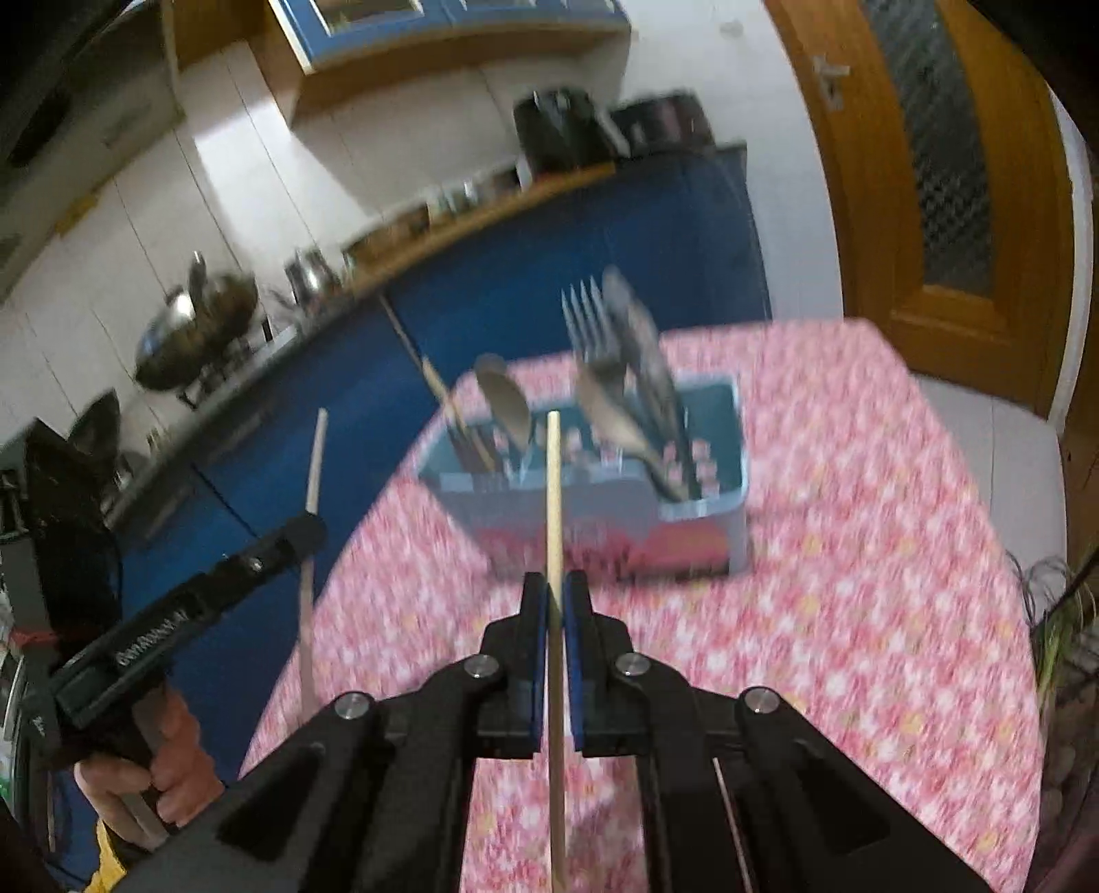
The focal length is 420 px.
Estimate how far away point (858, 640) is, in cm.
17.1
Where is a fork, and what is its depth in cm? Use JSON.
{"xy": [597, 345], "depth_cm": 22.3}
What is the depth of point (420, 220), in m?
0.72
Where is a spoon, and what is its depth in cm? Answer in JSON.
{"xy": [608, 420], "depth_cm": 22.9}
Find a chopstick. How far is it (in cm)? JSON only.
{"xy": [555, 538], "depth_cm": 13.0}
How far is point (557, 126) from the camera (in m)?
0.80
